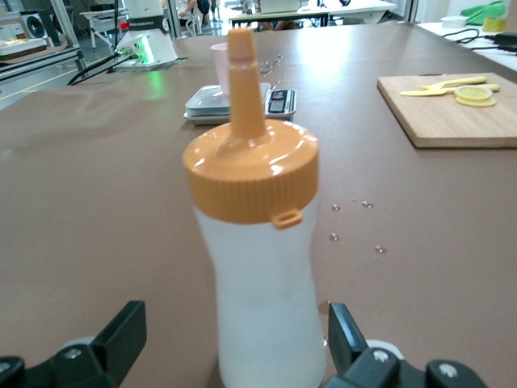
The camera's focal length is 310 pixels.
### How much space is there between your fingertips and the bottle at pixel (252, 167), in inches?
3.6 inches

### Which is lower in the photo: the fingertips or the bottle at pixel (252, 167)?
the fingertips

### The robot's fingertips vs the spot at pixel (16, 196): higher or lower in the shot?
lower

